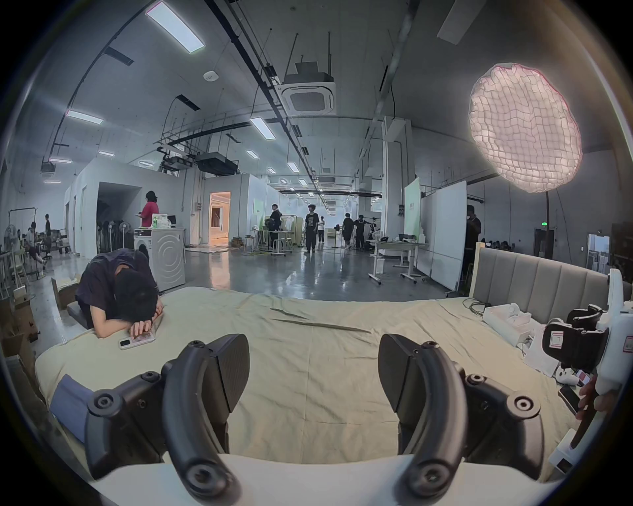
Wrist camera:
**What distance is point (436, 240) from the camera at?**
That's 3.21 metres.

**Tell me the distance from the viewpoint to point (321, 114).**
About 3.18 metres from the camera.

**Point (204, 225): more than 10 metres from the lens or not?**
nope

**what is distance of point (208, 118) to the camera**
Point (208, 118) sits about 4.20 metres away.

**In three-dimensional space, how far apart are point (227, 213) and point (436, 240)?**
It comes to 7.40 metres.

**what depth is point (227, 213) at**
The depth is 7.19 metres.

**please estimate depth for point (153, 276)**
Around 1.75 metres.

